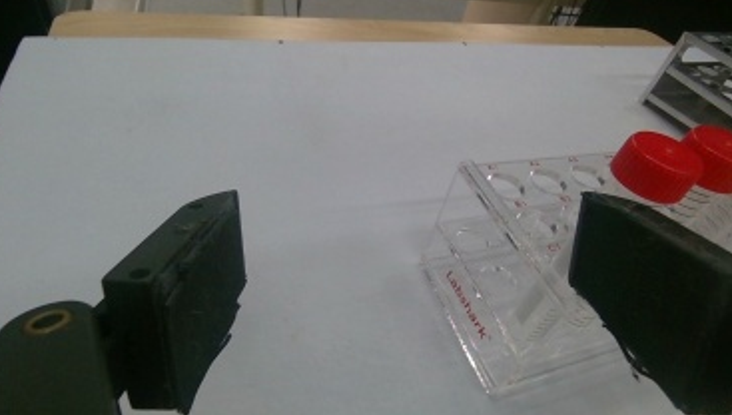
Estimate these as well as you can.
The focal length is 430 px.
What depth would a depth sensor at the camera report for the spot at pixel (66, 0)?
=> around 1.330 m
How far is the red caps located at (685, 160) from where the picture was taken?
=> around 0.119 m
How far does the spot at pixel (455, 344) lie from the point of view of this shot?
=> around 0.211 m
